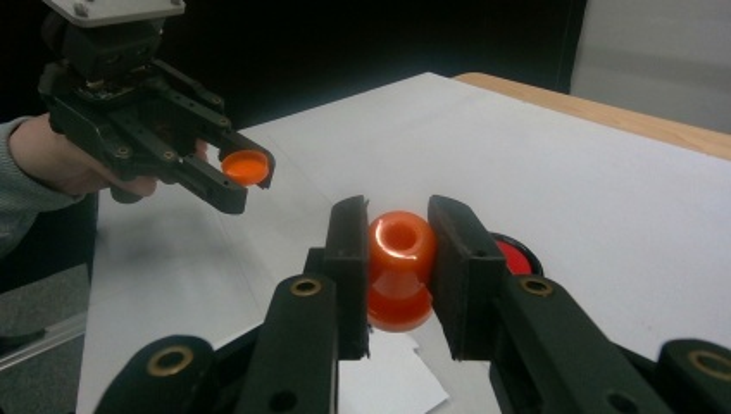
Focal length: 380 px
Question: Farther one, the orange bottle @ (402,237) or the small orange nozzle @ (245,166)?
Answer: The small orange nozzle.

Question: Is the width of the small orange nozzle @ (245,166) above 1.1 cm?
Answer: Yes.

